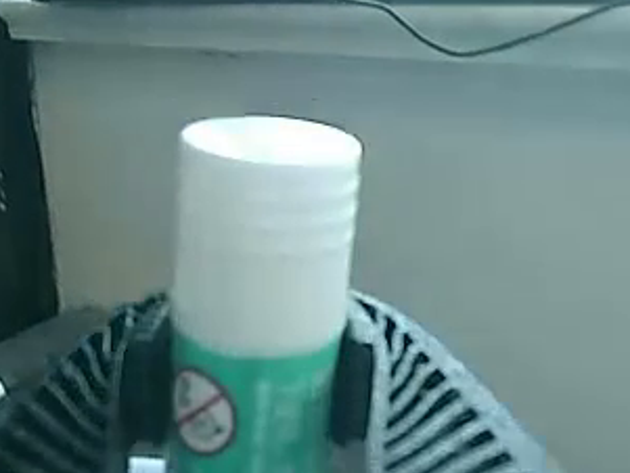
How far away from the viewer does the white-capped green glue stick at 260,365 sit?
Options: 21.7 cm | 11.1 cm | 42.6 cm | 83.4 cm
11.1 cm
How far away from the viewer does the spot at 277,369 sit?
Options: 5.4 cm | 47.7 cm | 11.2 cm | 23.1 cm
11.2 cm
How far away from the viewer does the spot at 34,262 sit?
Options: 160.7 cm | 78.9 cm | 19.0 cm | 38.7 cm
78.9 cm
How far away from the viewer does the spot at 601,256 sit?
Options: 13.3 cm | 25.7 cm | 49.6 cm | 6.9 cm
49.6 cm
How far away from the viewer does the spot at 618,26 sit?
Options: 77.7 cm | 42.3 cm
42.3 cm
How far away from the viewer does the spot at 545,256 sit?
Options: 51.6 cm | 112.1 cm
51.6 cm
